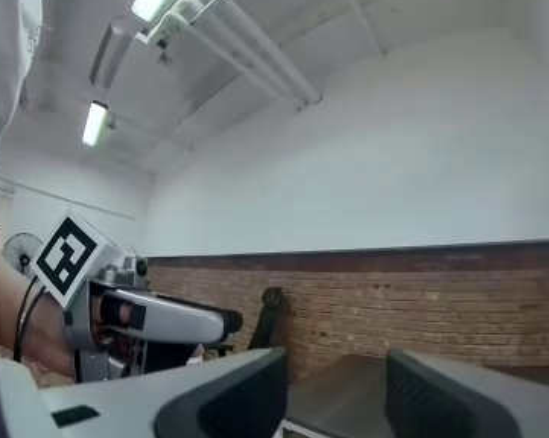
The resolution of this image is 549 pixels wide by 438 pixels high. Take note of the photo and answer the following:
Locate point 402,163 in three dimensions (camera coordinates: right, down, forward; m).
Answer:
(0.769, -0.361, 1.252)

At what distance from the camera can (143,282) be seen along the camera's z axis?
0.23 metres

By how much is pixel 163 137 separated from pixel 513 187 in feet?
13.66

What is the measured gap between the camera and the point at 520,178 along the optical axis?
737mm

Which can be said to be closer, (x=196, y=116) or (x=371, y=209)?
(x=371, y=209)

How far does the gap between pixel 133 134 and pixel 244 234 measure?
110.77 inches

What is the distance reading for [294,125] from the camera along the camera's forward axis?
82.42 inches

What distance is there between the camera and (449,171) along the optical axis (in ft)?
3.38

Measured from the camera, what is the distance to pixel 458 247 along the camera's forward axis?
3.273 ft

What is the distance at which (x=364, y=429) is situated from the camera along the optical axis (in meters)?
0.48

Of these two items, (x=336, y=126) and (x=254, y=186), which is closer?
(x=336, y=126)

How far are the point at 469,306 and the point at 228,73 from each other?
289.5 centimetres

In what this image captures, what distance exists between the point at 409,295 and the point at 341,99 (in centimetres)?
163.0

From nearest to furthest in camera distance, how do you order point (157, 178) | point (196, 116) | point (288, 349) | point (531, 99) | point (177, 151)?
point (531, 99) → point (288, 349) → point (196, 116) → point (177, 151) → point (157, 178)

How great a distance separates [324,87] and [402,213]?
4.853 ft

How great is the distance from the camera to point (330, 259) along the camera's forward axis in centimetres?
158.4

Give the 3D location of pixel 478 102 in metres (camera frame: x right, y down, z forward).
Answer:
(1.188, -0.767, 0.977)

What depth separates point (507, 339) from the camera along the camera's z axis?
26.62 inches

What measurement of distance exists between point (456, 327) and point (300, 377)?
1.17m

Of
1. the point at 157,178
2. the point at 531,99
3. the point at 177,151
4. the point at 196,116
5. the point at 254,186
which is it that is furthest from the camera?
the point at 157,178

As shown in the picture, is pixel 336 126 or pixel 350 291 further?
pixel 336 126

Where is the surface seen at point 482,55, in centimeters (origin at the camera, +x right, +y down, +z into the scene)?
(134.8, -121.9, 99.7)

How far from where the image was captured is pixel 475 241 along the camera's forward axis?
85.1 centimetres
